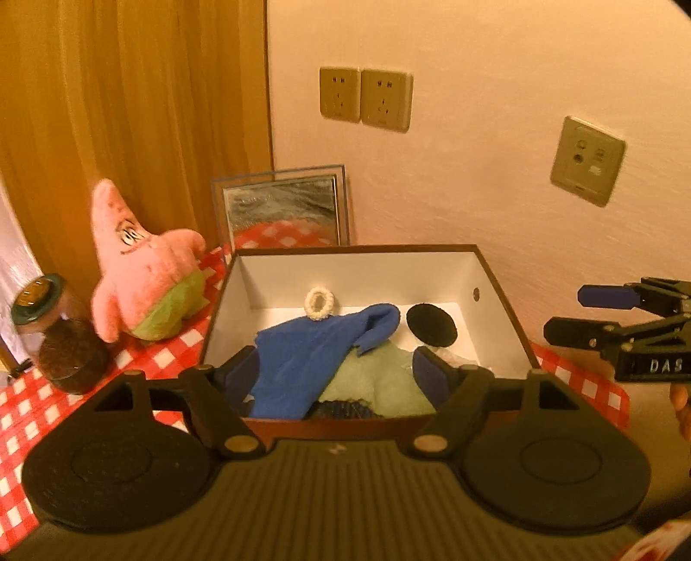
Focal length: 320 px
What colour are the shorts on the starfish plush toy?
Green
What's the depth of point x=367, y=242 in this frame?
Close to 60.0 cm.
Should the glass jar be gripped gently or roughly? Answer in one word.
Gently
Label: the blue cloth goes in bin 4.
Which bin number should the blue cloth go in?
The blue cloth should go in bin 4.
Camera distance of the blue cloth at x=319, y=345?
Somewhere near 36.8 cm.
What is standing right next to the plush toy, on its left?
A glass jar with dark contents
Find the distance between point x=126, y=346 and the camera.
It's 42.5 cm away.
